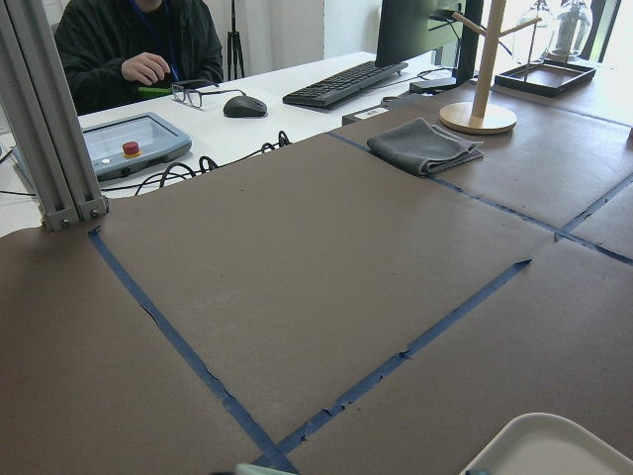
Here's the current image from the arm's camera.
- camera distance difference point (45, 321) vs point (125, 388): 6.0cm
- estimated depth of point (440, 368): 35.6cm
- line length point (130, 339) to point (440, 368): 25.4cm
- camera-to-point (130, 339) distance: 38.6cm
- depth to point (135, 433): 31.3cm
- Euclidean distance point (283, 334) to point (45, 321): 21.2cm
